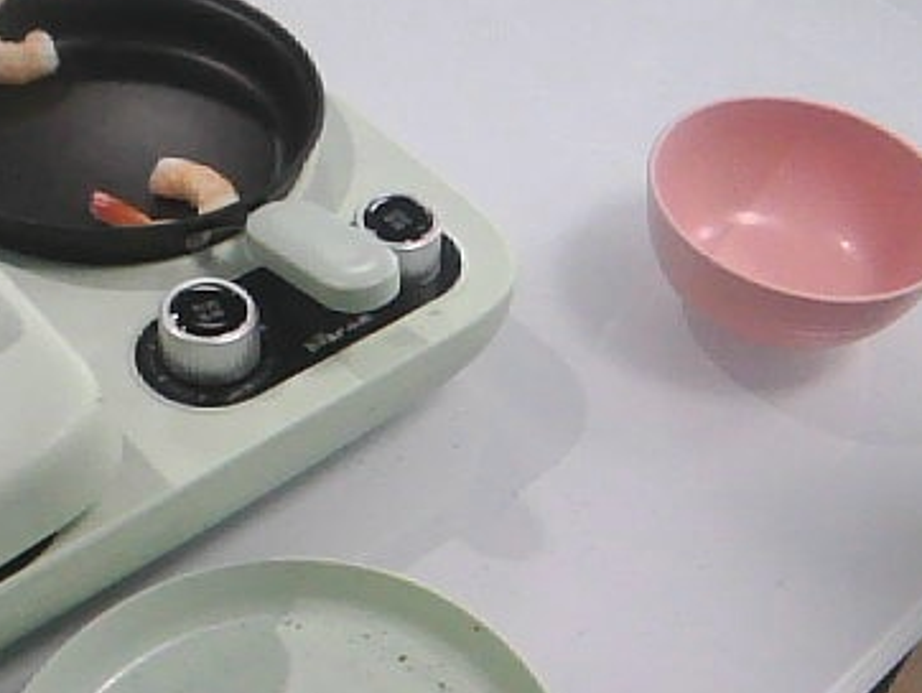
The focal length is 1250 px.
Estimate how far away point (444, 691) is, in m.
0.43
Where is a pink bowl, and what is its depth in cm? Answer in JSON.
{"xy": [806, 228], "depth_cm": 58.8}
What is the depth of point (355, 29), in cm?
66.9
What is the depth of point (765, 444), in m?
0.53
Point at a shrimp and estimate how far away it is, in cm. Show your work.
Location: (189, 182)
Opposite edges: (153, 169), (236, 202)
Apparent size = sqrt((236 - 153)^2 + (202 - 169)^2) = 89 px
True size: about 3.5 cm
Depth = focal length * true size / apparent size = 1250 * 3.5 / 89 = 49.2 cm
